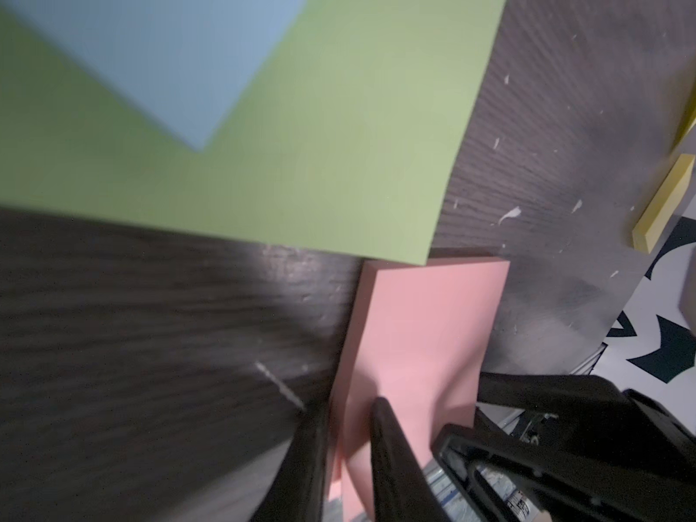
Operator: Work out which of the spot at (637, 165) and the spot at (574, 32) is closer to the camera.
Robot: the spot at (574, 32)
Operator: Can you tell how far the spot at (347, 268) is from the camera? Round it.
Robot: roughly 3 inches
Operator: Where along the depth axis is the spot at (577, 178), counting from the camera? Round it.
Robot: roughly 6 inches
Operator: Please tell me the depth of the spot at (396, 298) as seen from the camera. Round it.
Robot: roughly 3 inches
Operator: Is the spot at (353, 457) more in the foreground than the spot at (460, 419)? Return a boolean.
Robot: true
